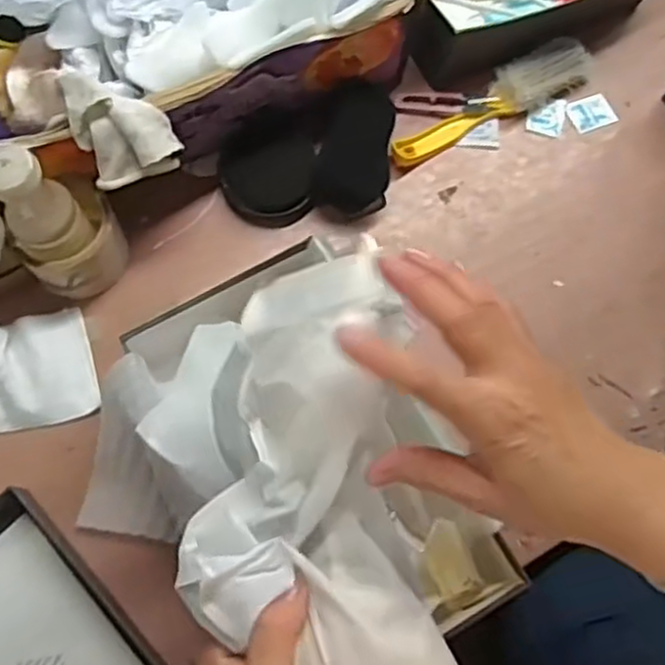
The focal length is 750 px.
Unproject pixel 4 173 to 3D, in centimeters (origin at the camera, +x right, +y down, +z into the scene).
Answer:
(-23.7, -11.6, 50.9)

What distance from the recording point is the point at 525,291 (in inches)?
28.04

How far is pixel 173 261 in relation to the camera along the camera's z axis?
0.703 meters

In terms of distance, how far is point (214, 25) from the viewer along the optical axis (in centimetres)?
60.8

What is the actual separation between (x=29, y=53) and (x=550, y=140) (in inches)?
19.84

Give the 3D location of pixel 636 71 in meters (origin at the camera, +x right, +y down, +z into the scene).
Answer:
(0.311, -0.275, 0.771)

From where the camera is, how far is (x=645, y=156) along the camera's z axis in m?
0.750

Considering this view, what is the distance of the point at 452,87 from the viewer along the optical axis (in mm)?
736

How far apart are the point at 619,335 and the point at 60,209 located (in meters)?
0.502

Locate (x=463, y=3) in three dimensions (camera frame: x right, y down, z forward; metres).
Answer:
(0.138, -0.354, 0.767)

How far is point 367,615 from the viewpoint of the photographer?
382 mm

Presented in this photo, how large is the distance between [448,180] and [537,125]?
0.112 meters

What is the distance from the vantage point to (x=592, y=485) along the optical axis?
1.181ft

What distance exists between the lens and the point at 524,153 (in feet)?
2.448

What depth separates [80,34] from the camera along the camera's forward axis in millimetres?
594

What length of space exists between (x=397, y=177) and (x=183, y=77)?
0.774 ft
